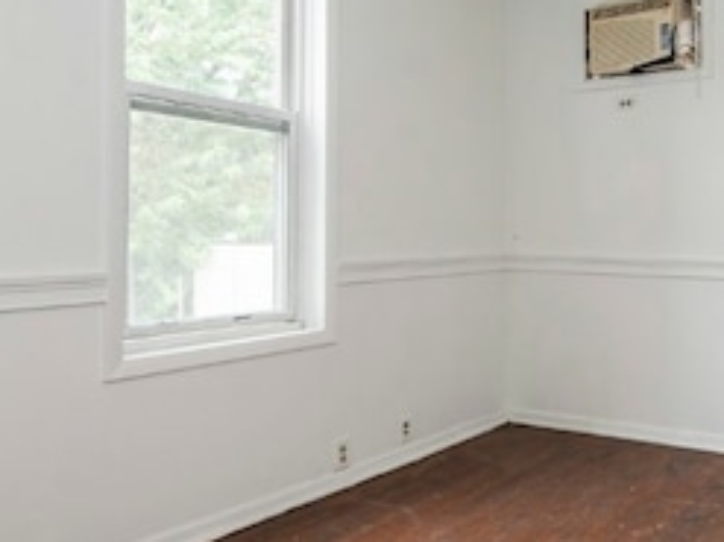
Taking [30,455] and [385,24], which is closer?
[30,455]

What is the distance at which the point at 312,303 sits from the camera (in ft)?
10.8

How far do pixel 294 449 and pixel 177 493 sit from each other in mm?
489

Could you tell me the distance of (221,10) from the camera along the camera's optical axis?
3044 mm

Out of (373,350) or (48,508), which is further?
(373,350)

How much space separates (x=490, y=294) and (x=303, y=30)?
1.71 metres

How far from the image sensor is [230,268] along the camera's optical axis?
10.2 ft

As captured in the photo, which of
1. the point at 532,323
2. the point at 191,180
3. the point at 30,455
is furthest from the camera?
the point at 532,323

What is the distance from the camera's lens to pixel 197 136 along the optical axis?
2.98 m

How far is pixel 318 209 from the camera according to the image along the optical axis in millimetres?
3269

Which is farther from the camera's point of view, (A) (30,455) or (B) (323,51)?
(B) (323,51)

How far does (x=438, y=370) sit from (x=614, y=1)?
2.11 meters

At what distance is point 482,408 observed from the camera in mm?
4074

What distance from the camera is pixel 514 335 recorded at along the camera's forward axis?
4.21 metres

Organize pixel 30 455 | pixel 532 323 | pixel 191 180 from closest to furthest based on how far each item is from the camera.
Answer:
1. pixel 30 455
2. pixel 191 180
3. pixel 532 323

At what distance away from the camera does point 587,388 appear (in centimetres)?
391

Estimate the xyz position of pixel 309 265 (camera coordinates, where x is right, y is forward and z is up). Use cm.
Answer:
(-17, 330, 3)

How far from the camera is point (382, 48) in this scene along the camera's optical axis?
348 centimetres

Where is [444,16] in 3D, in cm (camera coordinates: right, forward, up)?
(44, 378, 129)

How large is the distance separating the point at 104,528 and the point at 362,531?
81 centimetres

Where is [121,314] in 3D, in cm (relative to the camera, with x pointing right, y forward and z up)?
(-70, 268, -13)

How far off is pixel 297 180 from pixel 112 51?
919 mm

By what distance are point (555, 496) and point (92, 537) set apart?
1.61m
